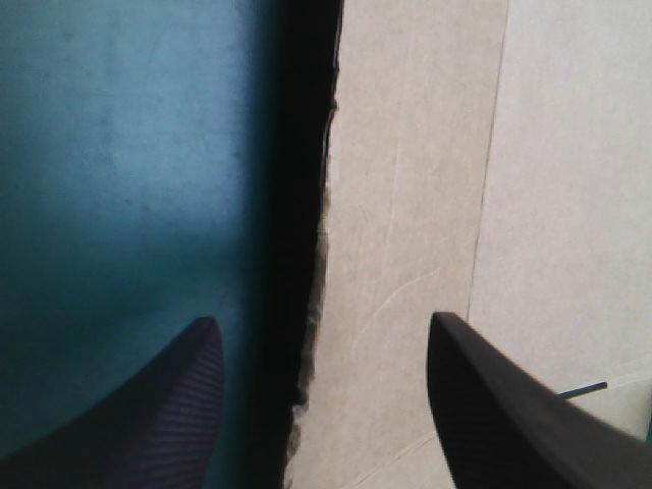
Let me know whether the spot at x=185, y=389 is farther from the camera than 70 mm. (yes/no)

yes

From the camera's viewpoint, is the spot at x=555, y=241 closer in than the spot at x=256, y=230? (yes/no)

no

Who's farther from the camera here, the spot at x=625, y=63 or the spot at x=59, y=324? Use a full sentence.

In this photo, of the spot at x=625, y=63 and the spot at x=59, y=324, the more distant one is the spot at x=625, y=63.

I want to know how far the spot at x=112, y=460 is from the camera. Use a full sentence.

The spot at x=112, y=460 appears at a camera distance of 65 mm.

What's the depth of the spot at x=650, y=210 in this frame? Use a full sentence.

The spot at x=650, y=210 sits 288 mm from the camera.

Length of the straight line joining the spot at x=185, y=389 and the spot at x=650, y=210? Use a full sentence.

The direct distance between the spot at x=185, y=389 and the spot at x=650, y=210 works out to 291 mm.

